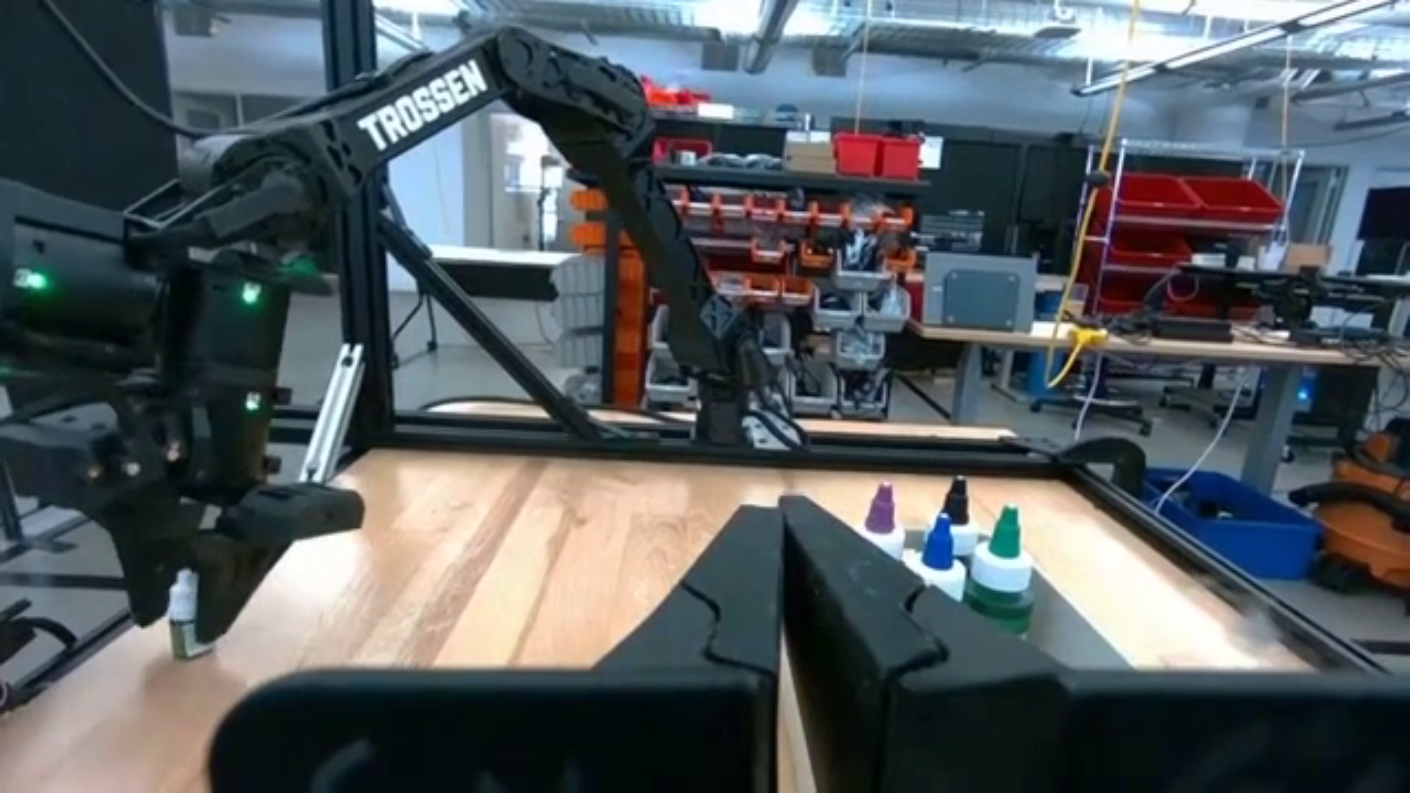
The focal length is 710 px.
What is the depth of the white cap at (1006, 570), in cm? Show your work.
True size ≈ 2.9 cm
Endpoints: (971, 562), (1031, 576)
Size in the image = sqrt((1031 - 971)^2 + (576 - 562)^2) = 62 px
Distance from the camera = focal length * true size / size in the image = 710 * 2.9 / 62 = 33.2 cm
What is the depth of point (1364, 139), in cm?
439.5
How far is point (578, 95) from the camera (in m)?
0.506
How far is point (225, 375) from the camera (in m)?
0.363
